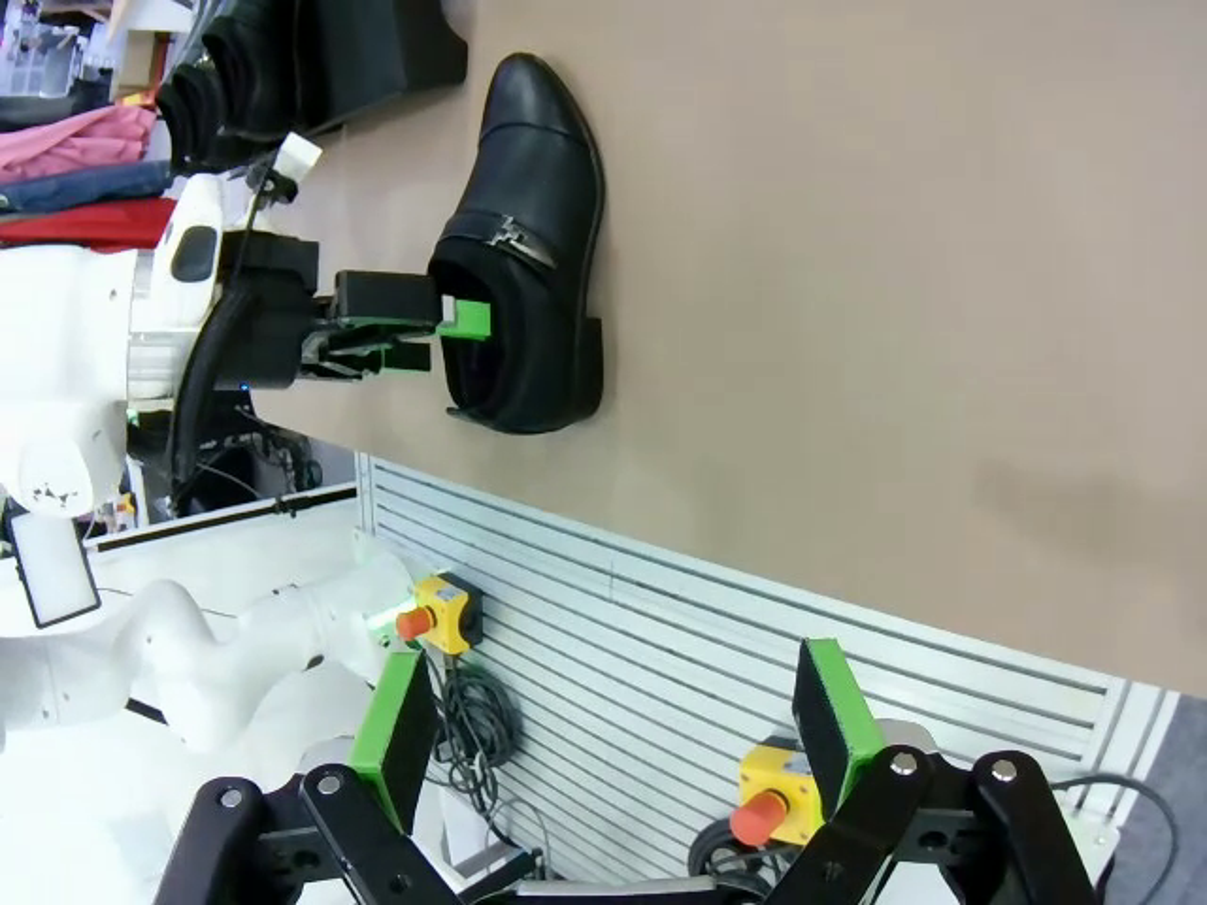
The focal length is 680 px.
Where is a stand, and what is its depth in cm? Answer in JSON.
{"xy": [368, 46], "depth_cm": 47.6}
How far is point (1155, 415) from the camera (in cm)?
24.8
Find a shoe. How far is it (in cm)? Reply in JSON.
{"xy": [519, 227], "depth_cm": 40.4}
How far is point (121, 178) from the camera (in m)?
1.431
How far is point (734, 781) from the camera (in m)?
0.630
